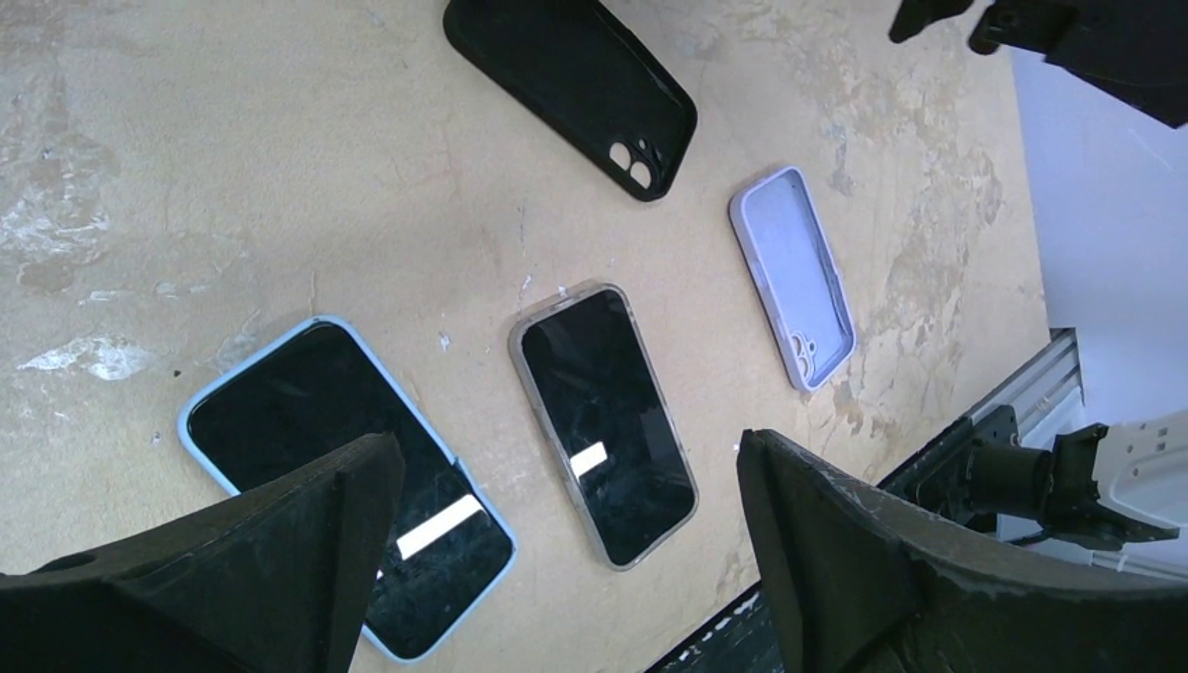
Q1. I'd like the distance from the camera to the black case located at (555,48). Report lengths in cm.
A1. approx. 31.8 cm

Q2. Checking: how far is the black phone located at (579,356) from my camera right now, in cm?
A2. approx. 32.1 cm

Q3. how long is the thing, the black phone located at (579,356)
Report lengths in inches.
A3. approx. 6.0 in

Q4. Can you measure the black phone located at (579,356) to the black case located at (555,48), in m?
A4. approx. 0.164 m

